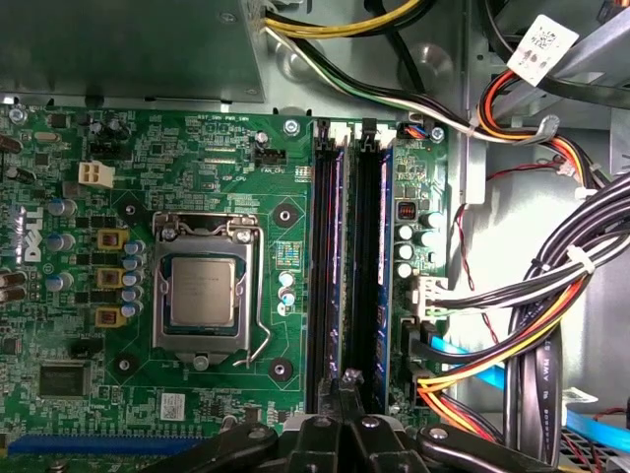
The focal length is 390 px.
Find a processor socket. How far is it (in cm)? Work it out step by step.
Position in the image: (199, 297)
Endpoints: (202, 257), (202, 326)
Span in the image = 326 - 257 = 69 px
Real span ≈ 3.2 cm
Distance from the camera = focal length · real span / span in the image = 390 · 3.2 / 69 = 18.1 cm
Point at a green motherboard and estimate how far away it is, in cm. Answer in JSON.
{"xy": [198, 148], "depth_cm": 19.1}
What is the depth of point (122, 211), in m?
0.188
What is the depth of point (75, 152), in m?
0.188
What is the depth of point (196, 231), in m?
0.187
